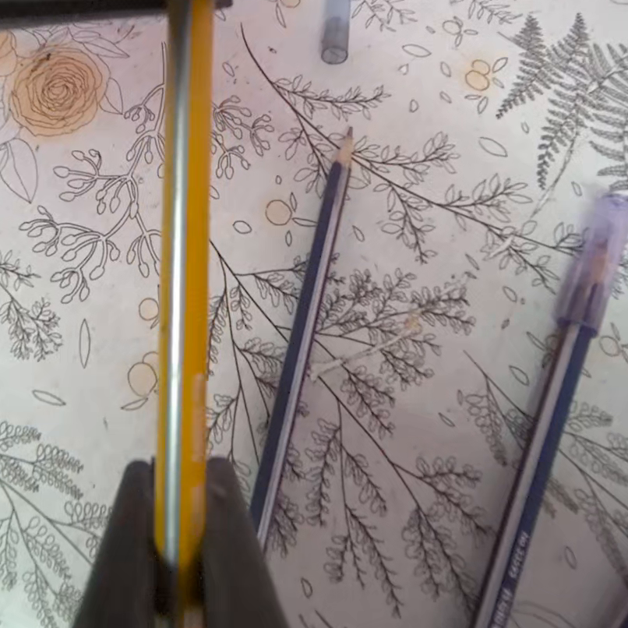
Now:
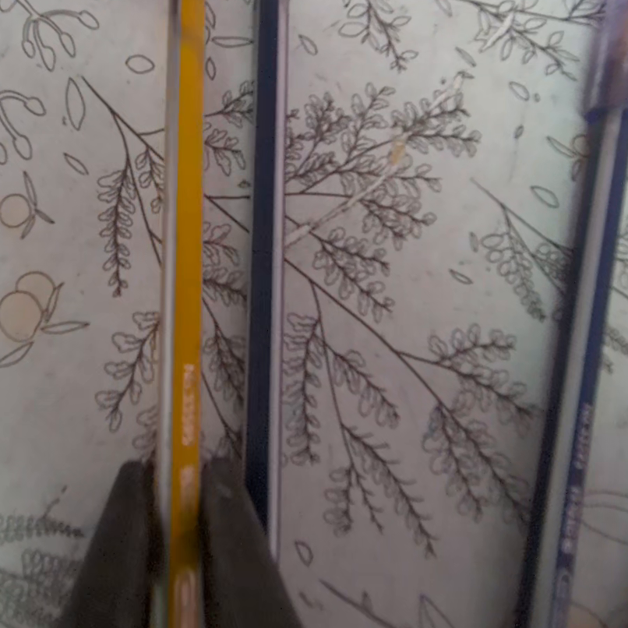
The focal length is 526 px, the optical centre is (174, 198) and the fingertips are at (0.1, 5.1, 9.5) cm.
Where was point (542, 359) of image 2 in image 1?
[499, 494]
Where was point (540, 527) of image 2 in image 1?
[478, 613]
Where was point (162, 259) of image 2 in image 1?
[238, 362]
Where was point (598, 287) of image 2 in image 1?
[544, 450]
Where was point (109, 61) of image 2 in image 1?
[222, 222]
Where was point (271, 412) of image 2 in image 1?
[297, 484]
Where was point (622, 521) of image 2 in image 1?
out of view
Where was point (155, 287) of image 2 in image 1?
[232, 380]
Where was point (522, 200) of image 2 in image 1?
[501, 374]
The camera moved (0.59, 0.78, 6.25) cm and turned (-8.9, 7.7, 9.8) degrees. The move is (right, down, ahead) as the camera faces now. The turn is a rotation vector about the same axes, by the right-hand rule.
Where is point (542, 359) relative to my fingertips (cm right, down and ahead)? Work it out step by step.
In image 1: (499, 494)
Lens distortion: small
Without the rotation = (499, 494) rotated by (8.9, -7.7, -9.8) degrees = (425, 333)
Disparity in x = 425 − 542 = -117 px
Pixels from centre = 425 − 174 = 251 px
Depth = (focal length × move right − pixels from centre × move ahead) / disparity = (526 × 0.59 − 251 × 6.25) / (-117) = (310.34 − 1568.75) / (-117) = -1258.41 / (-117) = 10.8 cm
Right of the camera ≈ 7.6 cm
Down from the camera ≈ 3.1 cm
From the fingertips = (right, down, depth) − fingertips = (7.6, 3.1, 10.8) − (0.1, 5.1, 9.5) = (7.5, -2.0, 1.3) cm
Between the fingers? no
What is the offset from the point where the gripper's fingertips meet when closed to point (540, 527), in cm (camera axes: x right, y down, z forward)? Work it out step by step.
In image 1: (478, 613)
Lens distortion: small
Without the rotation = (478, 613) rotated by (8.9, -7.7, -9.8) degrees = (417, 431)
Disparity in x = 417 − 540 = -123 px
Pixels from centre = 417 − 174 = 243 px
Depth = (focal length × move right − pixels from centre × move ahead) / disparity = (526 × 0.59 − 243 × 6.25) / (-123) = (310.34 − 1518.75) / (-123) = -1208.41 / (-123) = 9.8 cm
Right of the camera ≈ 6.9 cm
Down from the camera ≈ 5.8 cm
From the fingertips = (right, down, depth) − fingertips = (6.9, 5.8, 9.8) − (0.1, 5.1, 9.5) = (6.8, 0.7, 0.3) cm
Between the fingers? no
